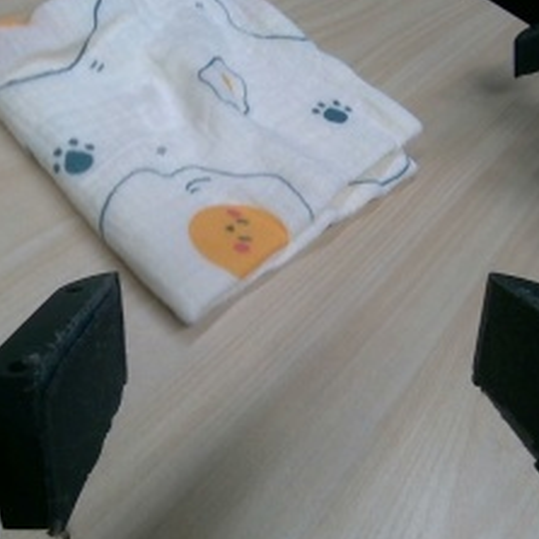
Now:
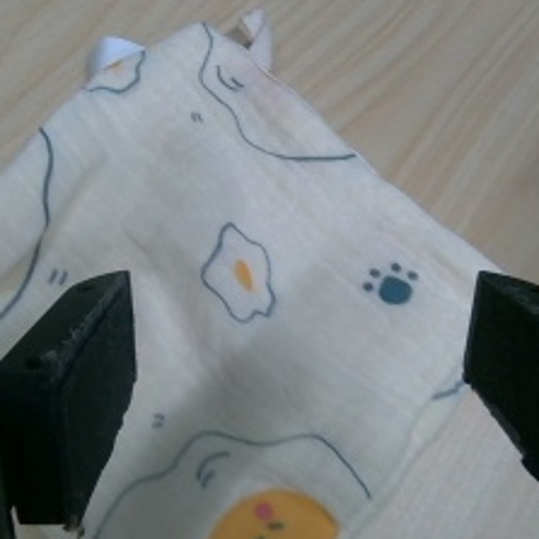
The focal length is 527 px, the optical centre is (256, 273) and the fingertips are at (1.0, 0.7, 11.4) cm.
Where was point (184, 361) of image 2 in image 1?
[181, 128]
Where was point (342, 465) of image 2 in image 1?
[293, 193]
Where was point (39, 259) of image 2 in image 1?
[86, 51]
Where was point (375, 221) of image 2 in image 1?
[322, 76]
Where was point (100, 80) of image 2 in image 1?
out of view
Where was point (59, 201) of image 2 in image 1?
[104, 19]
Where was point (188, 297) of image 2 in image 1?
[187, 92]
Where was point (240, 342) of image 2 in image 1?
[224, 113]
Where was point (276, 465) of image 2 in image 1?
[245, 187]
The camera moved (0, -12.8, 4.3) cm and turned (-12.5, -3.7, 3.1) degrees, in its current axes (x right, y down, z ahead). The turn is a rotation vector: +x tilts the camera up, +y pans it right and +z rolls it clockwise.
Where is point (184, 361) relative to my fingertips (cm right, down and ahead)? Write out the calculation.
Same point in image 1: (181, 128)
Lens distortion: small
Without the rotation = (181, 128) rotated by (12.5, 3.7, -3.1) degrees = (199, 0)
Shift in y = 0 - 361 = -361 px
Pixels from centre = 0 - 273 = -273 px
Depth = (focal length * move down - pixels from centre * move ahead) / shift = (527 * (-12.8) - (-273) * 4.3) / (-361) = (-6745.6 - (-1173.9)) / (-361) = -5571.7 / (-361) = 15.4 cm
Right of the camera = (x - centre x) * depth / focal length = (184 - 256) * 15.4 / 527 = -2.1 cm
Down from the camera = (y - centre y) * depth / focal length = (361 - 273) * 15.4 / 527 = 2.6 cm
Offset = (right, down, depth) - fingertips = (-2.1, 2.6, 15.4) - (1.0, 0.7, 11.4) = (-3.1, 1.9, 4.0) cm
Between the fingers? no
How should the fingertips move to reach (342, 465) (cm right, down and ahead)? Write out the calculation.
Same point in image 1: (293, 193)
Lens distortion: small
Without the rotation = (293, 193) rotated by (12.5, 3.7, -3.1) degrees = (323, 65)
Shift in y = 65 - 465 = -400 px
Pixels from centre = 65 - 273 = -208 px
Depth = (focal length * move down - pixels from centre * move ahead) / shift = (527 * (-12.8) - (-208) * 4.3) / (-400) = (-6745.6 - (-894.4)) / (-400) = -5851.2 / (-400) = 14.6 cm
Right of the camera = (x - centre x) * depth / focal length = (342 - 256) * 14.6 / 527 = 2.4 cm
Down from the camera = (y - centre y) * depth / focal length = (465 - 273) * 14.6 / 527 = 5.3 cm
Offset = (right, down, depth) - fingertips = (2.4, 5.3, 14.6) - (1.0, 0.7, 11.4) = (1.4, 4.6, 3.2) cm
Between the fingers? no
